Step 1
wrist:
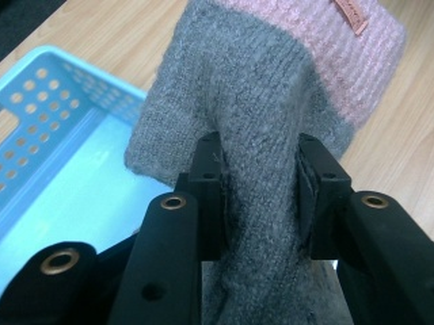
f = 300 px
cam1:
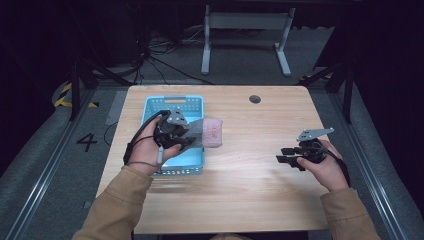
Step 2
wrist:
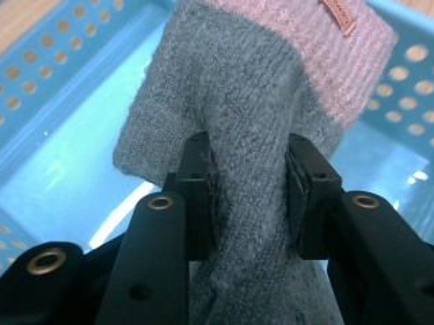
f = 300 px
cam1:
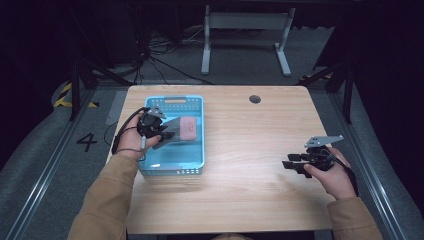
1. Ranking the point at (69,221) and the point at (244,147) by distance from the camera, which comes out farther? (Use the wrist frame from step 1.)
the point at (69,221)
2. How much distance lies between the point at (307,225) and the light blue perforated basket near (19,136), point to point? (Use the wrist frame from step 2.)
approx. 21.6 centimetres
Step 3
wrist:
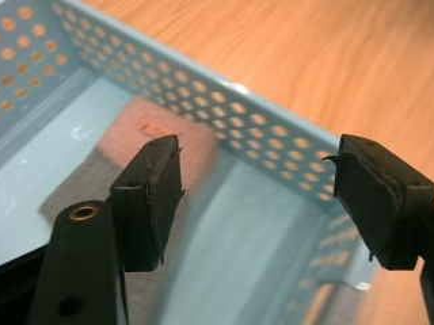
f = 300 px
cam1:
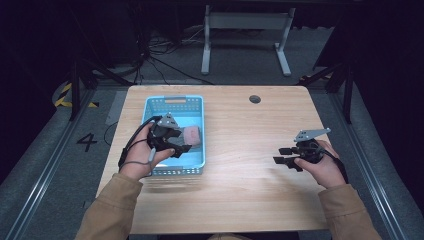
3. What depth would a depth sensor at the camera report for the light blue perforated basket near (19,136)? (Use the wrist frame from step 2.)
approx. 21.4 centimetres
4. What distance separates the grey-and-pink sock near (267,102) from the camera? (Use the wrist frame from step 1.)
approx. 9.4 centimetres
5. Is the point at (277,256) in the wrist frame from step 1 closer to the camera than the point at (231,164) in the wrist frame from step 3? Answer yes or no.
yes
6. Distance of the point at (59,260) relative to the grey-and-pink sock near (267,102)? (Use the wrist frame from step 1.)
approx. 7.0 centimetres
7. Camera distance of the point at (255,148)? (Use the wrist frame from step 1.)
approx. 9.3 centimetres
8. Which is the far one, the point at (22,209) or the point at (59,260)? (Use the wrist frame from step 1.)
the point at (22,209)
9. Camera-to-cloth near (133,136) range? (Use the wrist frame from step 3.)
approx. 22.2 centimetres
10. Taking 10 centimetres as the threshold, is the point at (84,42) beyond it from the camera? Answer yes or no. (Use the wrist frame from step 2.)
yes
